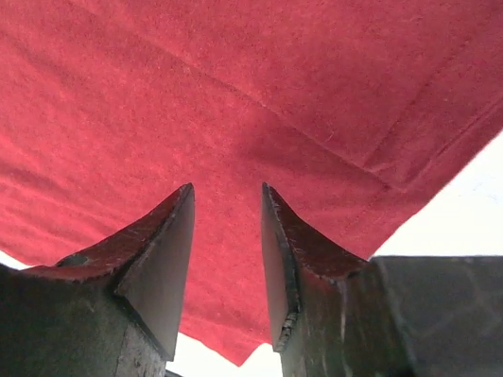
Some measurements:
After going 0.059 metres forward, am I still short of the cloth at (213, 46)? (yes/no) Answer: No
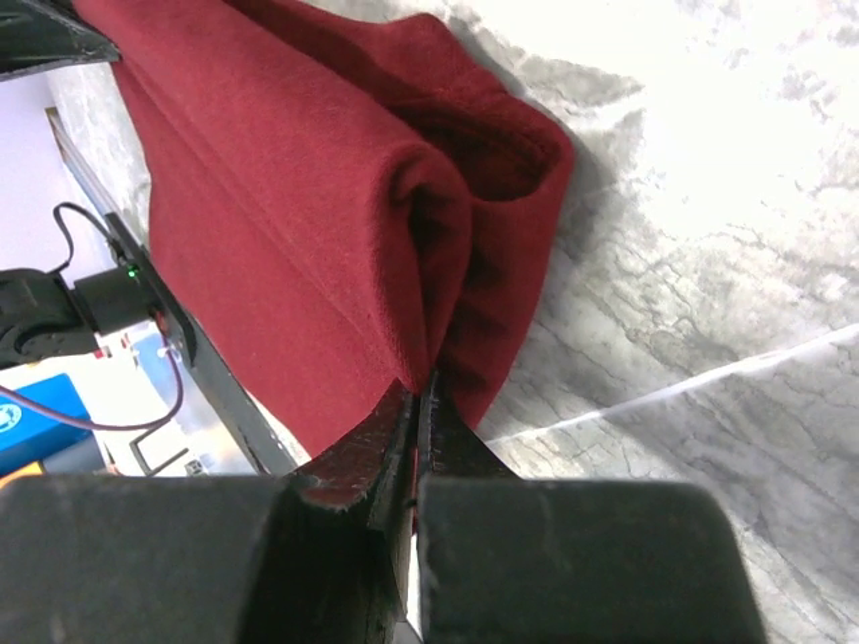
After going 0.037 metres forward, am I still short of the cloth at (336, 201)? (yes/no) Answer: No
